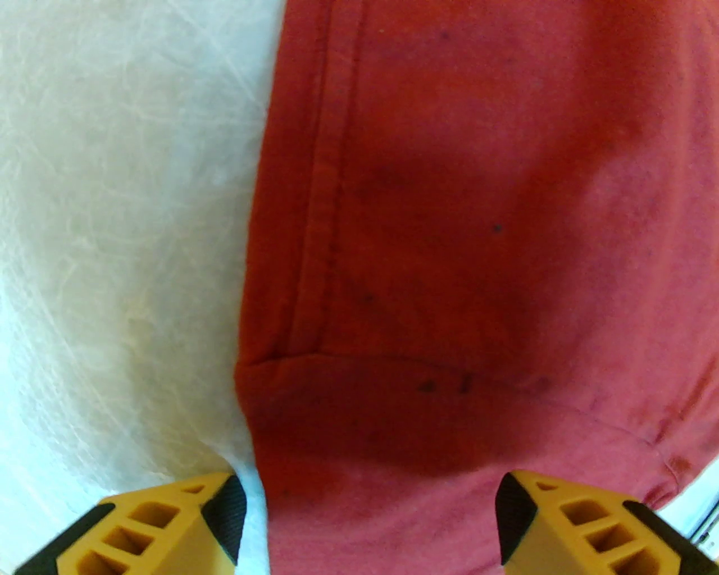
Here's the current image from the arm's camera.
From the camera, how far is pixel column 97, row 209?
approximately 6.3 centimetres
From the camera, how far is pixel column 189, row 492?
approximately 7.3 centimetres
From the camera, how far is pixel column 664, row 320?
approximately 10.2 centimetres
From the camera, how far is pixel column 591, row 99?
approximately 7.6 centimetres
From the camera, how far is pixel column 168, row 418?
approximately 8.0 centimetres
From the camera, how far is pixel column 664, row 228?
approximately 9.0 centimetres
